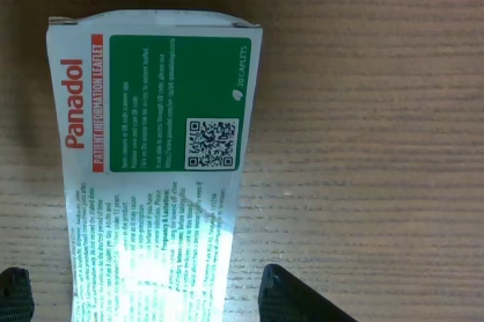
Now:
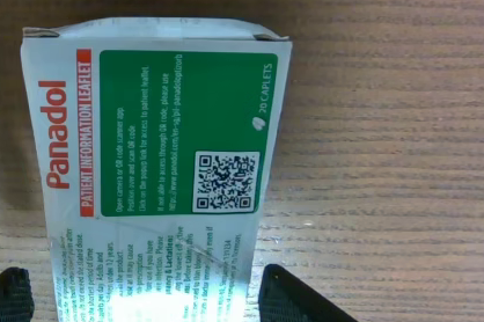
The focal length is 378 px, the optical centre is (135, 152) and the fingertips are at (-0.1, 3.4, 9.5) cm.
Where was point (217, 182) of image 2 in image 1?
[204, 144]
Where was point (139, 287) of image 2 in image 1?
[141, 234]
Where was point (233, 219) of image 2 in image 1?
[218, 175]
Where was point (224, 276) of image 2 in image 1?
[211, 225]
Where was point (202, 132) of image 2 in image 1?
[192, 102]
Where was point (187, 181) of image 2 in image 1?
[179, 143]
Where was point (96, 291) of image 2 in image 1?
[105, 237]
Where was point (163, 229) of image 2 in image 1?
[161, 184]
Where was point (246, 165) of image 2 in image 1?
[228, 129]
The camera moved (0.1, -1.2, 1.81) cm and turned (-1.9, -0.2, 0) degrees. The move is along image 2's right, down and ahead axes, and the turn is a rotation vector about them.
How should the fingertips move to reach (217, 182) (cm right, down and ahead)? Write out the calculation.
Match in image 1: (204, 144)
Lens distortion: small
Corrected for the turn = (204, 144) rotated by (1.9, 0.2, 0) degrees = (205, 131)
Disparity in y = 131 - 182 = -51 px
Pixels from centre = 131 - 152 = -21 px
Depth = (focal length * move down - pixels from centre * move ahead) / disparity = (378 * (-1.2) - (-21) * 1.81) / (-51) = (-453.6 - (-38.01)) / (-51) = -415.59 / (-51) = 8.1 cm
Right of the camera = (x - centre x) * depth / focal length = (217 - 135) * 8.1 / 378 = 1.8 cm
Down from the camera = (y - centre y) * depth / focal length = (182 - 152) * 8.1 / 378 = 0.6 cm
From the fingertips = (right, down, depth) - fingertips = (1.8, 0.6, 8.1) - (-0.1, 3.4, 9.5) = (1.9, -2.8, -1.4) cm
Between the fingers? no
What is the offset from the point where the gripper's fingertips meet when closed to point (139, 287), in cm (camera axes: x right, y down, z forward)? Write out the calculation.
Match in image 1: (141, 234)
Lens distortion: small
Corrected for the turn = (141, 234) rotated by (1.9, 0.2, 0) degrees = (142, 221)
Disparity in y = 221 - 287 = -66 px
Pixels from centre = 221 - 152 = 69 px
Depth = (focal length * move down - pixels from centre * move ahead) / disparity = (378 * (-1.2) - 69 * 1.81) / (-66) = (-453.6 - 124.89) / (-66) = -578.49 / (-66) = 8.8 cm
Right of the camera = (x - centre x) * depth / focal length = (139 - 135) * 8.8 / 378 = 0.1 cm
Down from the camera = (y - centre y) * depth / focal length = (287 - 152) * 8.8 / 378 = 3.1 cm
From the fingertips = (right, down, depth) - fingertips = (0.1, 3.1, 8.8) - (-0.1, 3.4, 9.5) = (0.2, -0.3, -0.7) cm
Between the fingers? yes
